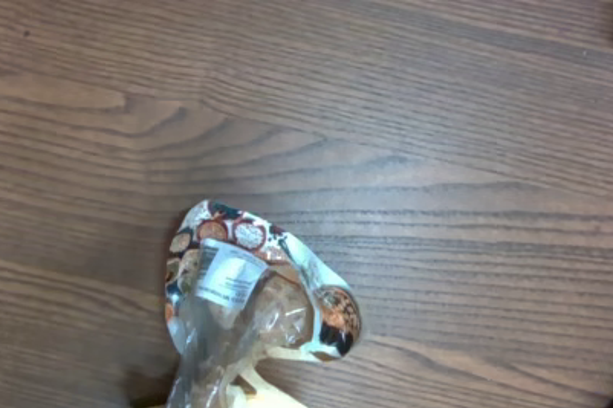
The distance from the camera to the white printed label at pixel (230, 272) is 11.4 inches.
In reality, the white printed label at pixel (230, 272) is 1.3 inches wide.
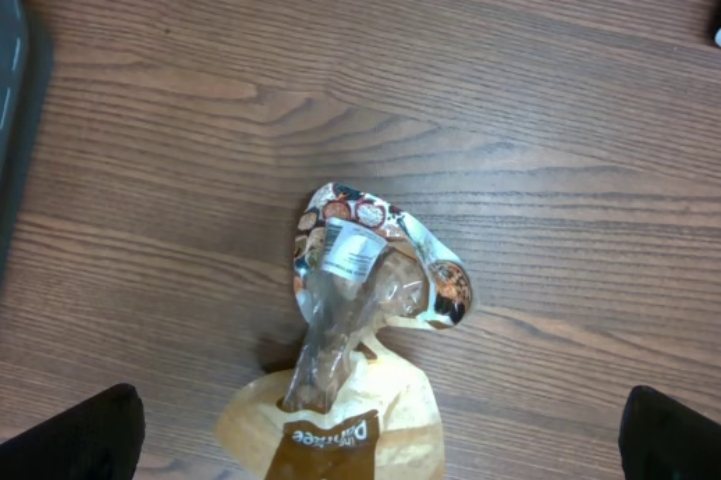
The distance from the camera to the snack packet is 11.5 inches.
